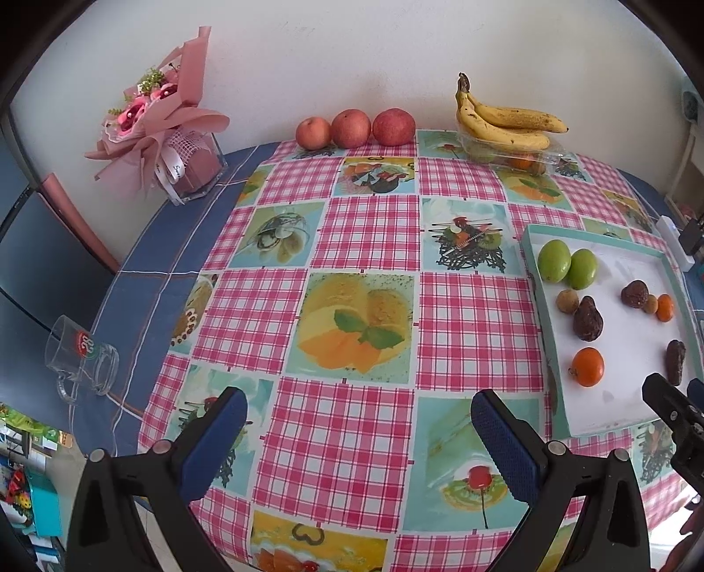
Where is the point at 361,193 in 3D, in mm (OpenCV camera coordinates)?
(7, -156, 341)

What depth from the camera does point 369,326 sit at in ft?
0.820

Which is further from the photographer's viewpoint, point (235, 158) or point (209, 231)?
point (235, 158)

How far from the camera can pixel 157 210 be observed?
18.62 inches

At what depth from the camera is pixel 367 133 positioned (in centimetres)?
40.4

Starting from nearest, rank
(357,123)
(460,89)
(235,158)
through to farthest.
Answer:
1. (460,89)
2. (357,123)
3. (235,158)

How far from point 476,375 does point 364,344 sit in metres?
0.103

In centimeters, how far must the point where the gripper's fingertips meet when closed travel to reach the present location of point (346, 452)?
10.2

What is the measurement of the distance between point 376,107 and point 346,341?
46.4 cm

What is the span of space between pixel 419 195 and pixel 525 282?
172 mm

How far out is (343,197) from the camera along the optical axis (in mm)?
343

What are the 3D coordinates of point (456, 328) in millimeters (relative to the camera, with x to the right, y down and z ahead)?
(91, 17, 235)

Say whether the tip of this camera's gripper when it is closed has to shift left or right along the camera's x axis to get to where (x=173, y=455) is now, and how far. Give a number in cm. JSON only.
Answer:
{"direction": "left", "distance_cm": 5.4}

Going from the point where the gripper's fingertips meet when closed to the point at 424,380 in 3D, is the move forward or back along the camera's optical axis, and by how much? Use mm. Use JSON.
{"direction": "forward", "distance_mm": 86}

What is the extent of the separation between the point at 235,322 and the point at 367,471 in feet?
0.666

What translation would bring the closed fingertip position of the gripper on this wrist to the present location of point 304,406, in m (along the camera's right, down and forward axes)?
(-0.045, 0.048, 0.090)

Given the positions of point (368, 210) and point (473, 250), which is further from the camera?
point (368, 210)

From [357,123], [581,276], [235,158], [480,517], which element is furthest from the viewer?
[235,158]

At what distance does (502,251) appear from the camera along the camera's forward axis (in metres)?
0.270

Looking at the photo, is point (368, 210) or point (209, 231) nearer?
point (368, 210)

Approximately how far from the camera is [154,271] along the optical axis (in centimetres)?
35.5

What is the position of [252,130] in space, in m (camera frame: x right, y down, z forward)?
(-0.238, -0.411, 0.483)

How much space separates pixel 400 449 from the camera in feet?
0.622

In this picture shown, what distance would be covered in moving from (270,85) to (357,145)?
0.246 m

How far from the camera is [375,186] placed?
0.342 metres

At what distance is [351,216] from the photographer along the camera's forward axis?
0.327 meters

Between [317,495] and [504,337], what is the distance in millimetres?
212
